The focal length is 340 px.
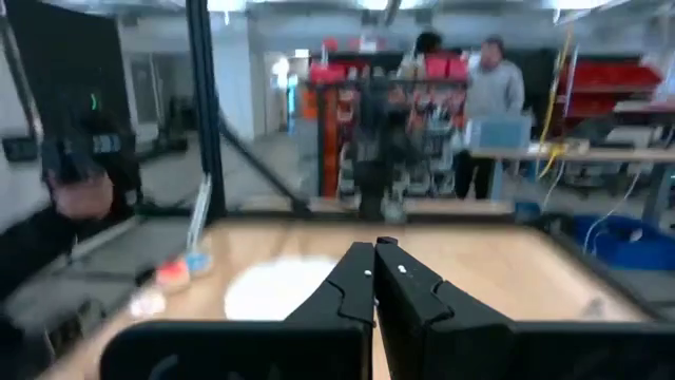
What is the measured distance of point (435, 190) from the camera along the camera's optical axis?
90.06 inches

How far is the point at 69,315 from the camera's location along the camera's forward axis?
0.390 m

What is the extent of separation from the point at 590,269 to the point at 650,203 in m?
2.511

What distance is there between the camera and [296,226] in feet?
2.496

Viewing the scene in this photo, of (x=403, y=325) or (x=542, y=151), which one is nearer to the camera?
(x=403, y=325)

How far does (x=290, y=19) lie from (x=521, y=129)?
3491mm

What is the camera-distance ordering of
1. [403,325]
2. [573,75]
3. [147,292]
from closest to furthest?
1. [403,325]
2. [147,292]
3. [573,75]

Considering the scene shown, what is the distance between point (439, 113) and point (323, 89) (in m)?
0.861

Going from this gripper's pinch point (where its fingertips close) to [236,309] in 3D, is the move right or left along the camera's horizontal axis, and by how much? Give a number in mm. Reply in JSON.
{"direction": "left", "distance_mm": 145}

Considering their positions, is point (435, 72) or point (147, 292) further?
point (435, 72)

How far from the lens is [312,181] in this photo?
2.760 m

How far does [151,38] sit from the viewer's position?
170.58 inches

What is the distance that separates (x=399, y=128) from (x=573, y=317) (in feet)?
1.245

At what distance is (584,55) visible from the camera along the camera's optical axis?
13.043 ft

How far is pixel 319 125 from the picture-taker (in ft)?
8.481

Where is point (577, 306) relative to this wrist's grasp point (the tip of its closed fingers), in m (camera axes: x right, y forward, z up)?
(0.324, 0.367, -0.143)

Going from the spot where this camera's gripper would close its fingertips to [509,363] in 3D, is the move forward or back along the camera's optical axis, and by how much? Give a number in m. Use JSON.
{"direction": "back", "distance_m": 0.072}

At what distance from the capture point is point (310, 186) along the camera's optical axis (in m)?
2.772

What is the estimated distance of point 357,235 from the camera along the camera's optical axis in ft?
2.325

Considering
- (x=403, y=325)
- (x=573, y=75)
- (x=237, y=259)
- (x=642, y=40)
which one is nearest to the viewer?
(x=403, y=325)

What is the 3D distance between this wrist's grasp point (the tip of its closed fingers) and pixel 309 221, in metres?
0.681

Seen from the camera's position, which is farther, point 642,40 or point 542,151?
point 642,40

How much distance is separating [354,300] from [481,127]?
227.5 centimetres

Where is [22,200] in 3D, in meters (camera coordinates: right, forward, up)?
(-1.852, 1.988, -0.049)

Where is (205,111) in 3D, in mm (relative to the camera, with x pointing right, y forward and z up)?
(-280, 715, 168)

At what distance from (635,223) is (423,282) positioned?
2.957 metres

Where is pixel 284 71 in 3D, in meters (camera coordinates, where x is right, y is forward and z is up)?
(-0.732, 4.574, 1.607)
